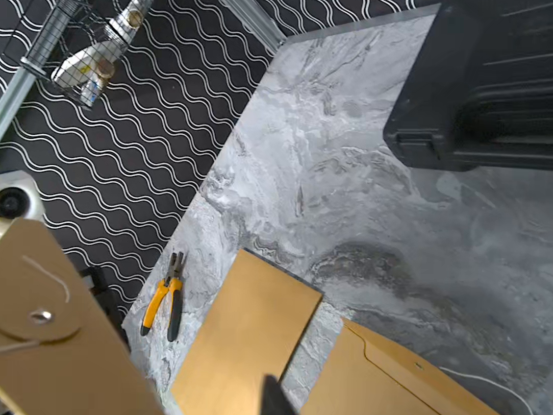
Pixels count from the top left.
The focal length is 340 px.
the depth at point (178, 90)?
73.1 cm.
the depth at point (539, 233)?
33.8 cm.
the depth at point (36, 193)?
19.7 cm.
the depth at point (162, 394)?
53.0 cm.
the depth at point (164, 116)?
72.4 cm.
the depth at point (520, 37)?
35.2 cm.
